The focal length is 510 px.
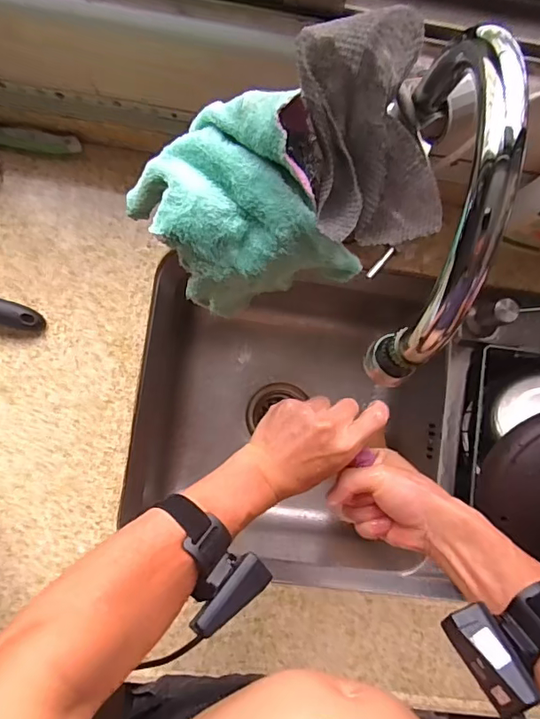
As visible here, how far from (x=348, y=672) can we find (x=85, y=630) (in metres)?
0.38

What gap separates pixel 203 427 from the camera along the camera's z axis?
769 mm

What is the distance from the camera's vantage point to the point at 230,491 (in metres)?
0.41

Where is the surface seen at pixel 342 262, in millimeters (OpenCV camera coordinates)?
(57, -76, 404)

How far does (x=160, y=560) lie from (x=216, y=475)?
9.2 cm

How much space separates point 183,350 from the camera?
72.3cm

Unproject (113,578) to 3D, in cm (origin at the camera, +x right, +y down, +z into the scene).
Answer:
(-9.9, 13.9, 31.7)

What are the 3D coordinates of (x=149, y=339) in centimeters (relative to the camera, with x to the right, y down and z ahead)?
(-14.0, -2.3, 58.8)

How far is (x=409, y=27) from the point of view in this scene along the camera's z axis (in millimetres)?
324

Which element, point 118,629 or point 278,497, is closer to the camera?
point 118,629

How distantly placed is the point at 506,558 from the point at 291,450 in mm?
191

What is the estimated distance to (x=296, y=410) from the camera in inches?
17.67

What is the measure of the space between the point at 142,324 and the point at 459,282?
1.298 feet

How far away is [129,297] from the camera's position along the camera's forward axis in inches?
22.59

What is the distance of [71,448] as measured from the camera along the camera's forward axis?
552mm

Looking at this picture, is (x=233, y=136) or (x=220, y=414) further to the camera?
(x=220, y=414)

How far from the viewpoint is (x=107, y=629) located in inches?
11.69

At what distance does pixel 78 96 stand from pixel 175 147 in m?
0.23

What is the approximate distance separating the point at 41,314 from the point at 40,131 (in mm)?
198

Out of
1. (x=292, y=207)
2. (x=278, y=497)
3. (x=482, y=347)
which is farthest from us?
(x=482, y=347)

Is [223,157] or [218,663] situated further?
[218,663]

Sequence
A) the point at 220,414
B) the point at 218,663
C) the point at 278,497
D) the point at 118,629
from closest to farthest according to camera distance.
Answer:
the point at 118,629
the point at 278,497
the point at 218,663
the point at 220,414

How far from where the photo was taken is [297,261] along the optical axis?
0.38 m
